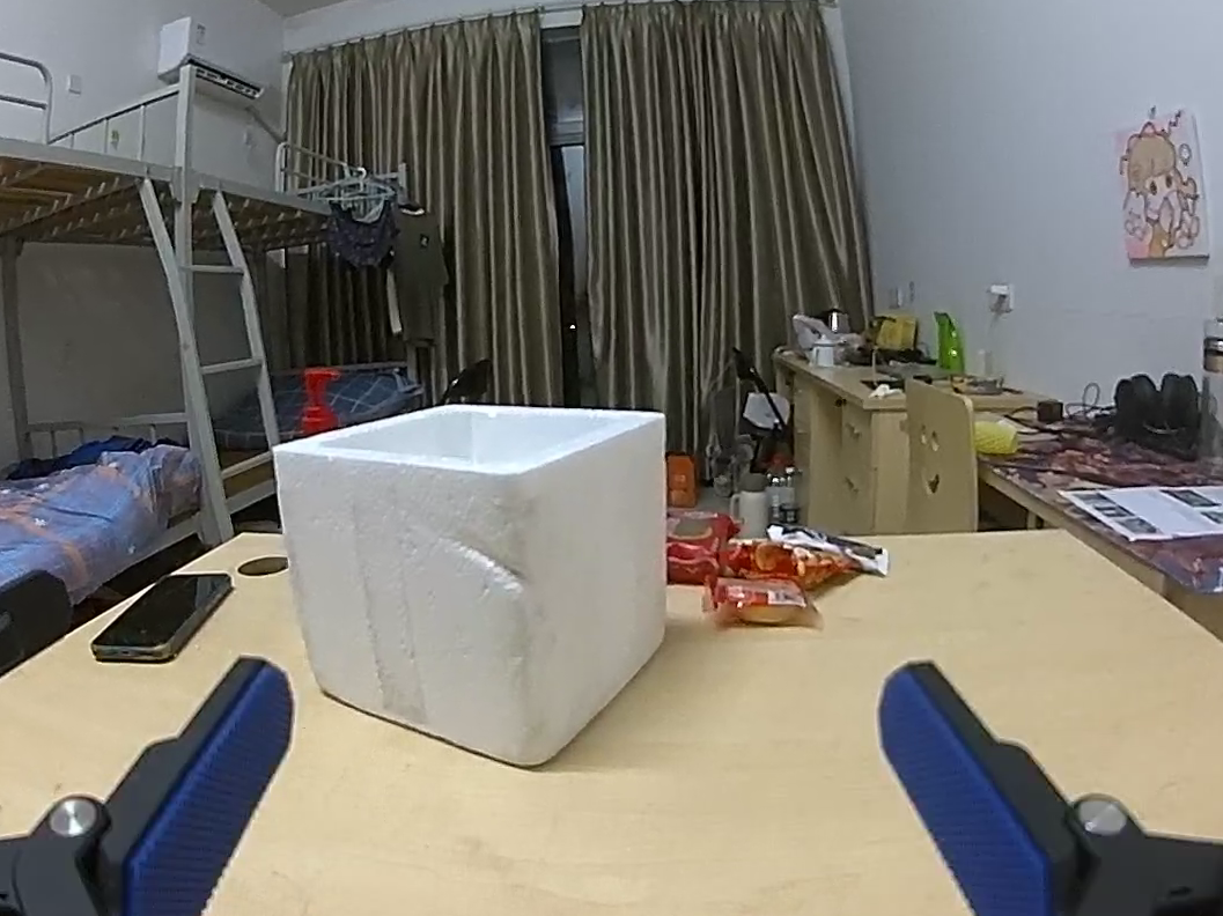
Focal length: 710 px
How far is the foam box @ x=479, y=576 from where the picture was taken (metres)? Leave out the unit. 0.322
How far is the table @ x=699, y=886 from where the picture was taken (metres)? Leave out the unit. 0.252
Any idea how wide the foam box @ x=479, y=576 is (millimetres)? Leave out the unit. 232
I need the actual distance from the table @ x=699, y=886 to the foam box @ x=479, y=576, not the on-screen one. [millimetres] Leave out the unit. 170
